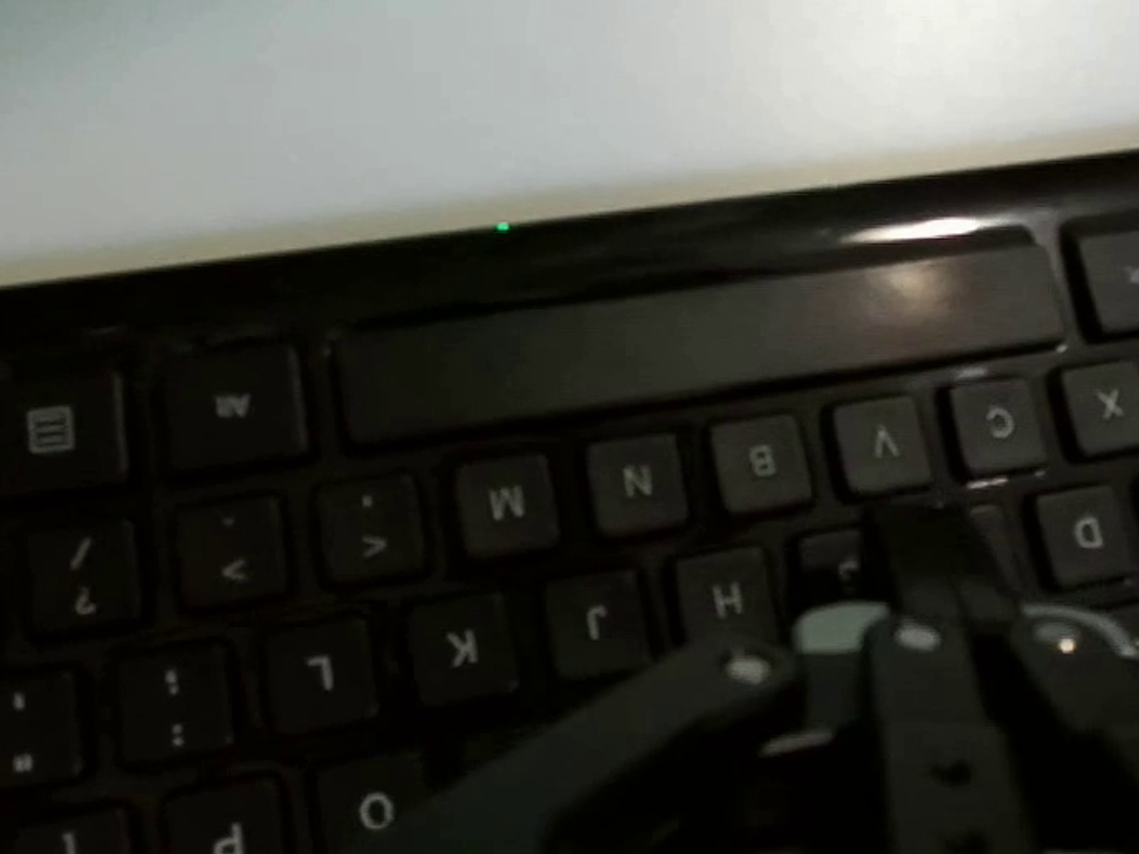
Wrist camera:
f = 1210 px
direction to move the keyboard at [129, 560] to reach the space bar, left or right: right
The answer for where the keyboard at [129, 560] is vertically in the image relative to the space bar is down.
